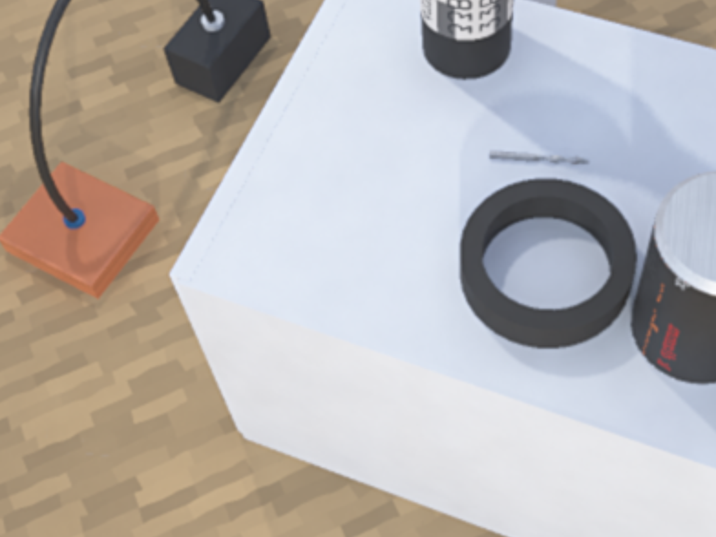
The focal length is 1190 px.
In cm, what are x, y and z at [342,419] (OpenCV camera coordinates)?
(-1.0, 10.2, 80.6)

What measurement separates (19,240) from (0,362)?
0.345 ft

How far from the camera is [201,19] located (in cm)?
107.8

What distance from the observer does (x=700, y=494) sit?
67.0 centimetres

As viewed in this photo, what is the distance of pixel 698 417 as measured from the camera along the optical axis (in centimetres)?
65.0

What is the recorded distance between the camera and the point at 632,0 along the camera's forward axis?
112.7 cm

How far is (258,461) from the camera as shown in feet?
3.03

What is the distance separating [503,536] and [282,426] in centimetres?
18.3

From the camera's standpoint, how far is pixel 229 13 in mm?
1086

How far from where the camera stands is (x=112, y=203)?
3.362ft

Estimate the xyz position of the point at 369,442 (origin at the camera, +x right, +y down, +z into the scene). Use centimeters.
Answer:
(0.8, 12.1, 82.5)

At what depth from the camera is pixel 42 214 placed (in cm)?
102.5
